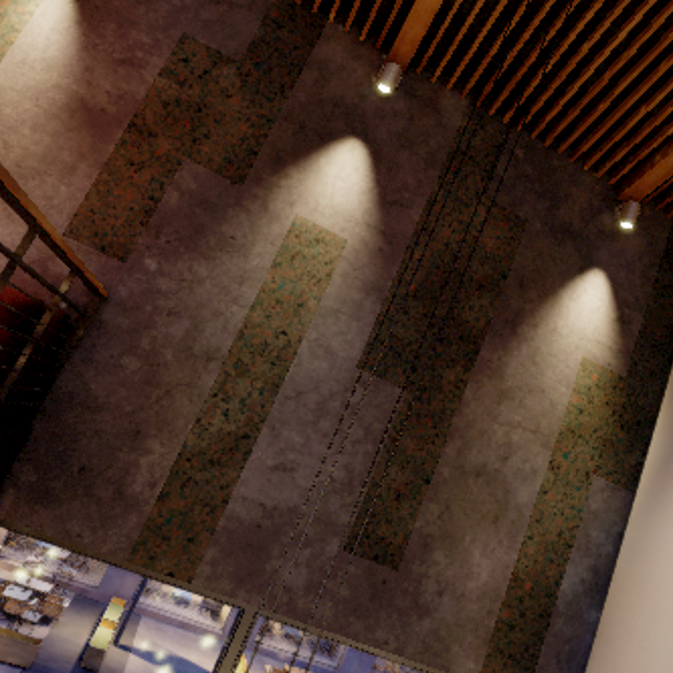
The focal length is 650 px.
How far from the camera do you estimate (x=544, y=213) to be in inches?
239

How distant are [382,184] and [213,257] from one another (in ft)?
5.34

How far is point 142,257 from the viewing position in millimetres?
5348

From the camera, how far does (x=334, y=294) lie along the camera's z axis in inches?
220

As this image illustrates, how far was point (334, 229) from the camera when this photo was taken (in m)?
5.66

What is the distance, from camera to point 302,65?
576 cm

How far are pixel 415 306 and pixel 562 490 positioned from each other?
218 centimetres

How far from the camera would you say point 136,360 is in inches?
207

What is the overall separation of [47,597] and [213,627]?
5.53 m

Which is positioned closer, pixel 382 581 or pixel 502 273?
pixel 382 581

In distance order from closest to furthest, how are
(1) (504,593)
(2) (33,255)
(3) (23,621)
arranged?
(2) (33,255) < (1) (504,593) < (3) (23,621)

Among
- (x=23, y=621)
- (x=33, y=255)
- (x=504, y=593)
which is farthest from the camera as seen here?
(x=23, y=621)

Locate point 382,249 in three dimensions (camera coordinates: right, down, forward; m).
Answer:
(0.44, -0.78, 5.72)

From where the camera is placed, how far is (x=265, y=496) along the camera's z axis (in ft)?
17.5

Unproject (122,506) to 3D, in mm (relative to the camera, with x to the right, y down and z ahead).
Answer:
(-1542, 1246, 5134)

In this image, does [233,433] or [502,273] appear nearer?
[233,433]

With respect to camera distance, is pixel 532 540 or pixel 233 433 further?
pixel 532 540

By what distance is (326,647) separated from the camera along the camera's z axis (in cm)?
2273

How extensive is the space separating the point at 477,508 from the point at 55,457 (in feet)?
11.1

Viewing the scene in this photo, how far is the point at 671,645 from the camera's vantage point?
14.2 feet

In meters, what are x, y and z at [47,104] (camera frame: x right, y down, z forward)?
(-2.22, -1.84, 5.34)

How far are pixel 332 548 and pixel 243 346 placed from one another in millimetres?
1787

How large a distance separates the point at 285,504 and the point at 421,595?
1.38 meters
